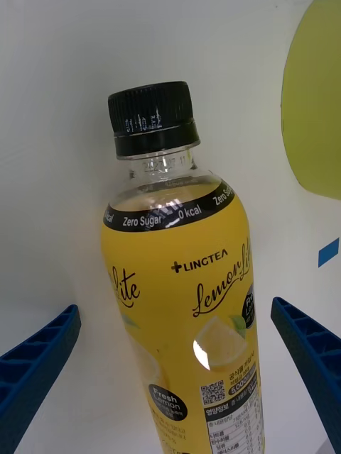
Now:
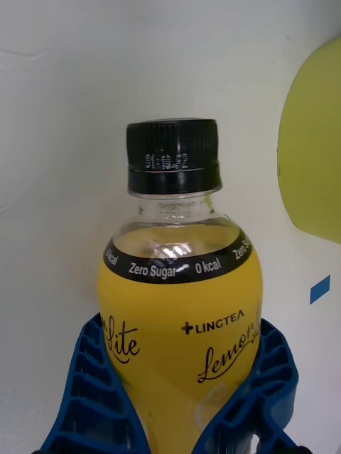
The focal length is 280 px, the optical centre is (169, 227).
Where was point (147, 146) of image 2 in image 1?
moved
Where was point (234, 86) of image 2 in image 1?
[234, 36]
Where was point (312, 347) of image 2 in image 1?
[321, 310]
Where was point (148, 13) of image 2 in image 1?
out of view
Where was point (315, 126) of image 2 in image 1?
[319, 75]
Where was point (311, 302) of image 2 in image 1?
[319, 265]
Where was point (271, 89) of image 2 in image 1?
[273, 39]
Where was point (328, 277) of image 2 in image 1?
[337, 239]
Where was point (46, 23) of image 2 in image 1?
out of view
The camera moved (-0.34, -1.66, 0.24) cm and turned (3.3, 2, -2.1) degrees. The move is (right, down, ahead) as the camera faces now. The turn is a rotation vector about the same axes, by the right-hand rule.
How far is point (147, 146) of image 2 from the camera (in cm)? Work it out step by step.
Same point in image 1: it moved, so can't triangulate
Estimated depth ≈ 9.1 cm
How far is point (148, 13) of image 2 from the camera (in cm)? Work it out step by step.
Same point in image 1: out of view, so can't triangulate
Estimated depth ≈ 12.8 cm
